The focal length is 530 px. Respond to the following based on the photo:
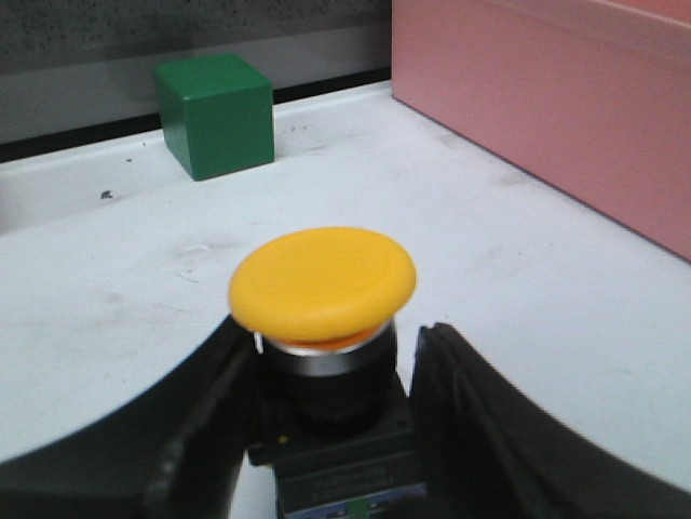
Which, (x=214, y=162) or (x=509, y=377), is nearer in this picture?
(x=509, y=377)

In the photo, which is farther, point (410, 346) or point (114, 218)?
point (114, 218)

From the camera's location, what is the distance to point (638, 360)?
0.680 ft

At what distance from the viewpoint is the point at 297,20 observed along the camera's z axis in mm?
333

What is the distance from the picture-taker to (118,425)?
74 mm

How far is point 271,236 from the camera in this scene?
0.838 ft

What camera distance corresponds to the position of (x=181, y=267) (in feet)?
0.764

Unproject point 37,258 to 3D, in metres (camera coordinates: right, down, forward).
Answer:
(-0.134, 0.010, 0.231)

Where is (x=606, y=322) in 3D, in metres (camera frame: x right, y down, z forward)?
(0.108, 0.036, 0.222)

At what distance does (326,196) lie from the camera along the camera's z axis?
11.31 inches

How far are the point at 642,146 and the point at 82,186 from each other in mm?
274

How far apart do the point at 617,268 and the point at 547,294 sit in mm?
42

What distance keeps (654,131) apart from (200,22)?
241mm

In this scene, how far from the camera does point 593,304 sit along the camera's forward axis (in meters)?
0.231

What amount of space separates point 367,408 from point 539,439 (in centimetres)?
4.1

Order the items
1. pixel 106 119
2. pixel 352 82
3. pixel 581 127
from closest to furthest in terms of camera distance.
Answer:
pixel 581 127, pixel 106 119, pixel 352 82

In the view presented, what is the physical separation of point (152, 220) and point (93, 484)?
0.212m

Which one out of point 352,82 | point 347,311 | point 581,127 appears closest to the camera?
point 347,311

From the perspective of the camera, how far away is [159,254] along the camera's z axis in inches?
9.41

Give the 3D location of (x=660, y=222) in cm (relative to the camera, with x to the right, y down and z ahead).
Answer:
(14.8, -0.6, 25.2)

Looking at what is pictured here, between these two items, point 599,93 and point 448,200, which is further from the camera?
point 448,200

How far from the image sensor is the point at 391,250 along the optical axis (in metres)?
0.113

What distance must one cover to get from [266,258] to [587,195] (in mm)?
221
